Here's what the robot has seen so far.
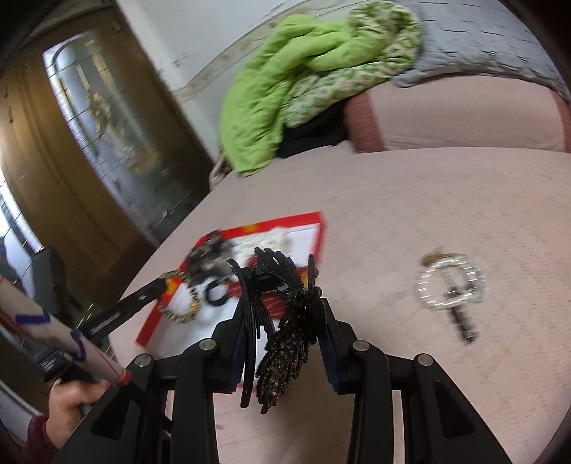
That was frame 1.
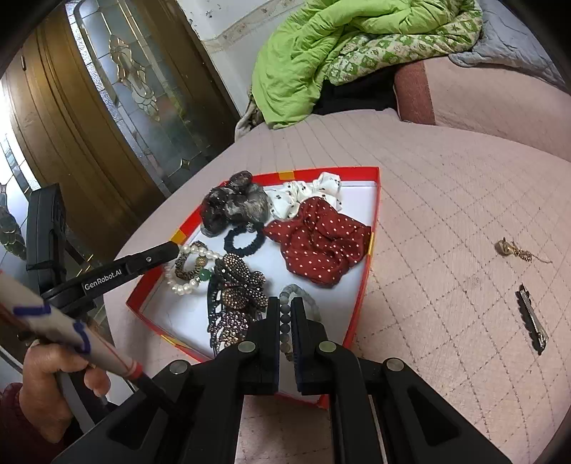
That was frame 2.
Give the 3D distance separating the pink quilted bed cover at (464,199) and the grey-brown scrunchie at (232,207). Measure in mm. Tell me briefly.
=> About 291 mm apart.
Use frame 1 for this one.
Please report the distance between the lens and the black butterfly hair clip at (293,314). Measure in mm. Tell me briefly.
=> 97 mm from the camera.
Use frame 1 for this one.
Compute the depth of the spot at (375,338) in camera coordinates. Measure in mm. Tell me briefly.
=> Around 184 mm.
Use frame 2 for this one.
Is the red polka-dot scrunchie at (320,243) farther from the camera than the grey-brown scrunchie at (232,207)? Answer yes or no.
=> No.
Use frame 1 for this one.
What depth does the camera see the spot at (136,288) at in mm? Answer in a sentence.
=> I'd say 502 mm.
